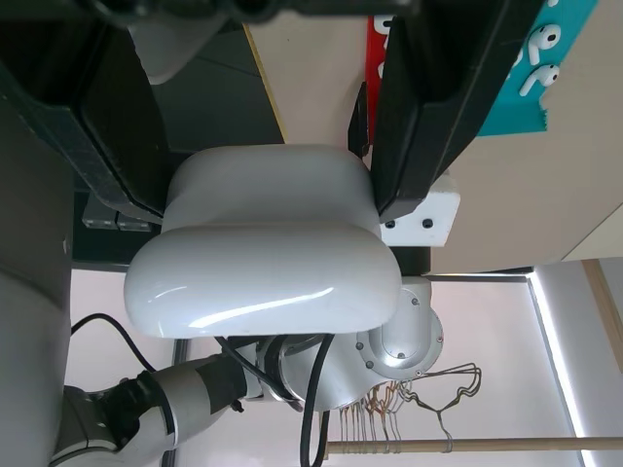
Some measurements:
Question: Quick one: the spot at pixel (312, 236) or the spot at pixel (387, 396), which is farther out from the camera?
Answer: the spot at pixel (387, 396)

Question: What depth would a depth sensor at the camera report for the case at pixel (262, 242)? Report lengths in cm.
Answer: 7.4 cm

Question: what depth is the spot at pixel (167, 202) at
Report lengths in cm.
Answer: 9.0 cm

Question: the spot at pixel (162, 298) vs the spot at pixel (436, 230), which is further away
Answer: the spot at pixel (436, 230)

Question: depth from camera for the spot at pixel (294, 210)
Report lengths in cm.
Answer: 8.5 cm

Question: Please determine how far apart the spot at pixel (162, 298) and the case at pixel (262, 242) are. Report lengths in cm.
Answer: 2.1 cm

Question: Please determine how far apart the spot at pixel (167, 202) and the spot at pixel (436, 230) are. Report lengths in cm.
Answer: 14.6 cm

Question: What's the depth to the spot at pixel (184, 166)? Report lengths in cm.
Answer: 9.2 cm

